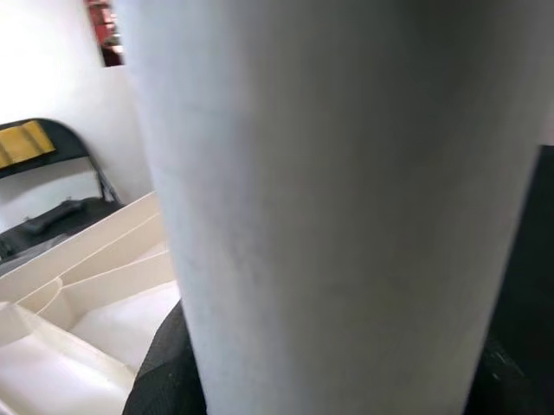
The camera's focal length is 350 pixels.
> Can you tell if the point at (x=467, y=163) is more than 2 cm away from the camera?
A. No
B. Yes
B.
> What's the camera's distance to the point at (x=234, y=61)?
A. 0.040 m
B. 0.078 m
A.
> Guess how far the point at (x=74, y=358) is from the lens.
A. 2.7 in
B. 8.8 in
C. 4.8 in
B.
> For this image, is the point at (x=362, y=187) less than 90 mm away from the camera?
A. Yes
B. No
A.
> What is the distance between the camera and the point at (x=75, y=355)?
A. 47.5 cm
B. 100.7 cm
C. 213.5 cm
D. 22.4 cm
D.
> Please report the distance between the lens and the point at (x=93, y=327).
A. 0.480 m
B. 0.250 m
B.
